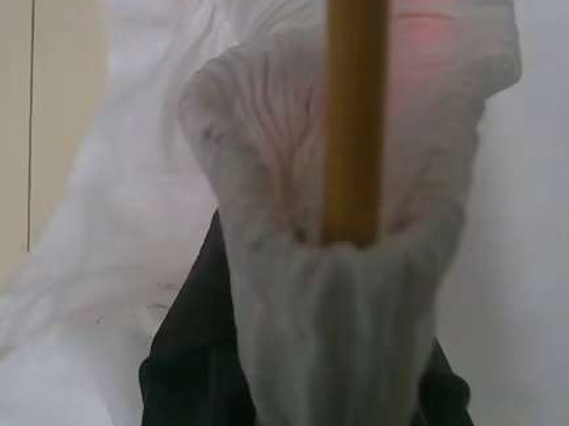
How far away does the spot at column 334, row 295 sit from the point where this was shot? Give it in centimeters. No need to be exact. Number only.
7
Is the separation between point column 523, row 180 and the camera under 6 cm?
No.
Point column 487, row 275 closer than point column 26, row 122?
Yes.
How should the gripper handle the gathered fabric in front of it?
It should grasp a fold of the fabric gently but securely and move slowly to avoid snagging or tearing it.
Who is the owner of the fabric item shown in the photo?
It is not possible to tell from the photo who owns the fabric item.
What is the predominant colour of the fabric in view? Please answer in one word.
White
